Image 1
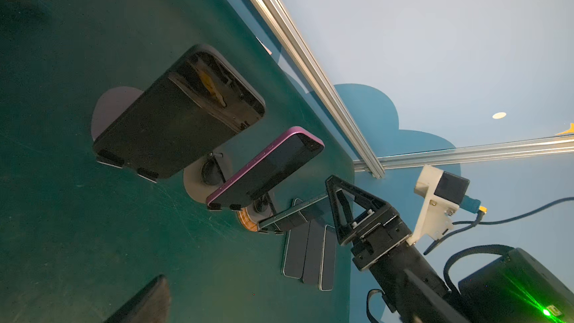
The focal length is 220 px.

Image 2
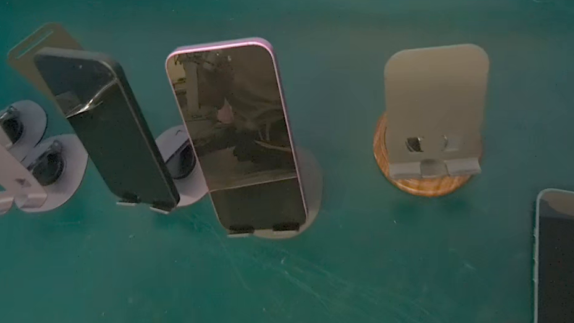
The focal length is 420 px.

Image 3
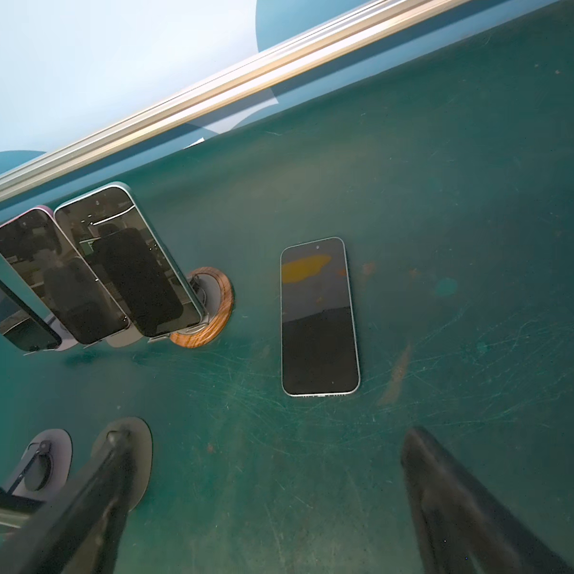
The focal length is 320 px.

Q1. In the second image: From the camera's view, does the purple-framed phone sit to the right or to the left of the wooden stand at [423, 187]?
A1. left

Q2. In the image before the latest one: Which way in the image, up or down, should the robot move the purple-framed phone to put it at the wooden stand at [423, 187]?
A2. down

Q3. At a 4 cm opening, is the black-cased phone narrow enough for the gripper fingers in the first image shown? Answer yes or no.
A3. no

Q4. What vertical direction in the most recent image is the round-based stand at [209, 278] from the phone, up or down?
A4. up

